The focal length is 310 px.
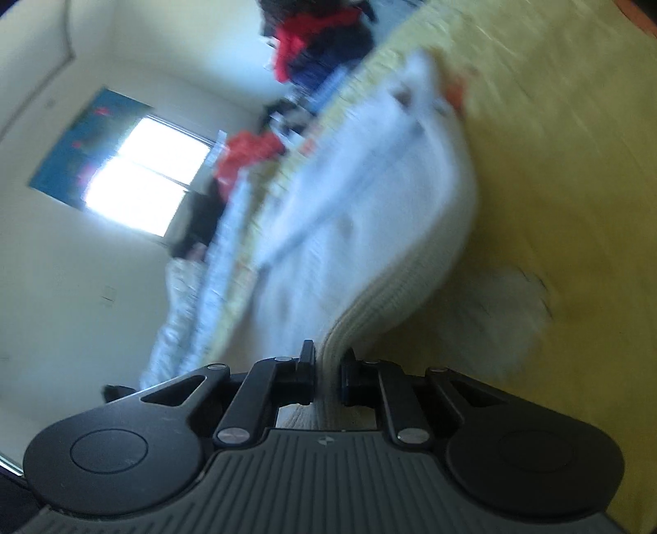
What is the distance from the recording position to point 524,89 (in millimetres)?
174

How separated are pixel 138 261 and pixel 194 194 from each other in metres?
1.163

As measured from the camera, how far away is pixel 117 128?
214.6cm

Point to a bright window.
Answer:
(148,180)

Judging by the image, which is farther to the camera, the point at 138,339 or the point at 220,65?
the point at 220,65

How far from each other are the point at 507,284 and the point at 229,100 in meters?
3.395

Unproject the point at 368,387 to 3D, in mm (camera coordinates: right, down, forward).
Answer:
(13, 33, 85)

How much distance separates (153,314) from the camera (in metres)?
2.116

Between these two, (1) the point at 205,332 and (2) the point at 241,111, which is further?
(2) the point at 241,111

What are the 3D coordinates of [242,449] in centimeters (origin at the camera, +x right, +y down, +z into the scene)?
(-1.7, 3.6, 5.4)

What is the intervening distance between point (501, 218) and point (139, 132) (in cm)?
310.7

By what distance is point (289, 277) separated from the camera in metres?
0.457

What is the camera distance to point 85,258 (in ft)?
6.202

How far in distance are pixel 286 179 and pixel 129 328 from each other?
1988mm

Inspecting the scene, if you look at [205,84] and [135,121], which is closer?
[135,121]

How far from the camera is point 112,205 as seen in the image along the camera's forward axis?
208.8cm

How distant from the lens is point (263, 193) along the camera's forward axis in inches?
36.47

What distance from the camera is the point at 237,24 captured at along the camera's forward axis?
1867mm
